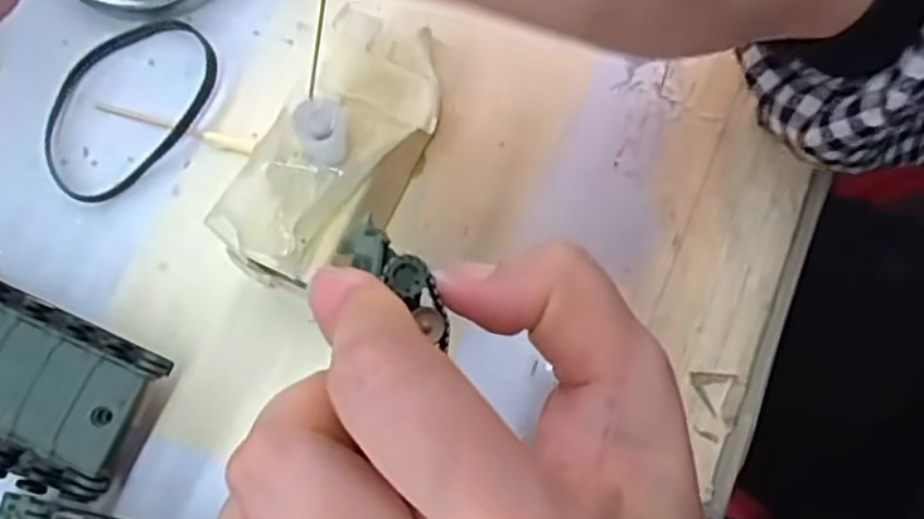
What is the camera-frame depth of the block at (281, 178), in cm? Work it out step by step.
Edges: (423, 28), (262, 278)
Real size across the view ≈ 8.3 cm
Size in pixels = sqrt((423 - 262)^2 + (278 - 28)^2) = 297 px
Focal length ≈ 770 px
Depth = focal length * real size / size in pixels = 770 * 8.3 / 297 = 21.5 cm
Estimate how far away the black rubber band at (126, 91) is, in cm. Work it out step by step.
Edges: (49, 175), (201, 32)
Real size across the view ≈ 7.1 cm
Size in pixels = sqrt((201 - 49)^2 + (175 - 32)^2) = 209 px
Depth = focal length * real size / size in pixels = 770 * 7.1 / 209 = 26.2 cm
